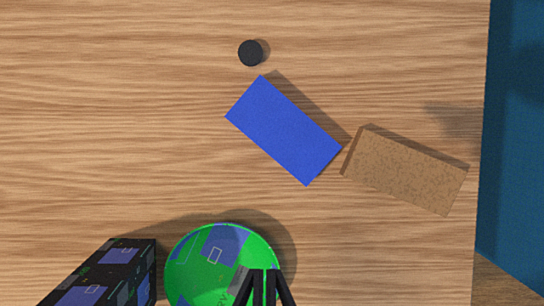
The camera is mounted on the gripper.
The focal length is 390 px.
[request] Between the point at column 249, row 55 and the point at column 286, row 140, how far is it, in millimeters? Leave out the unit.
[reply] 79
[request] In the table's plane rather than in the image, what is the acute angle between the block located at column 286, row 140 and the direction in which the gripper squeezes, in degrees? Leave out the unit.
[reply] 40
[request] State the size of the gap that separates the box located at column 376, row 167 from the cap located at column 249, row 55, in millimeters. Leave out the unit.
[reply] 107
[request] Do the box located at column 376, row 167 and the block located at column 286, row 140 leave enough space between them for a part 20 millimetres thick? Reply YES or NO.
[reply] NO
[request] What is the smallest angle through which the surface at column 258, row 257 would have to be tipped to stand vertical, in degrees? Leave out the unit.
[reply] 59
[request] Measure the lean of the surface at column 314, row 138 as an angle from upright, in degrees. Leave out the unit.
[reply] 90
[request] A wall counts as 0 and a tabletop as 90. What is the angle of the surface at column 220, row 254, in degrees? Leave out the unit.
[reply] 90
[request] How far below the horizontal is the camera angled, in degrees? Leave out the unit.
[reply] 82
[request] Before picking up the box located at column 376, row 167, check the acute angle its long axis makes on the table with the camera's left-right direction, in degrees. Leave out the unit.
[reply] 22
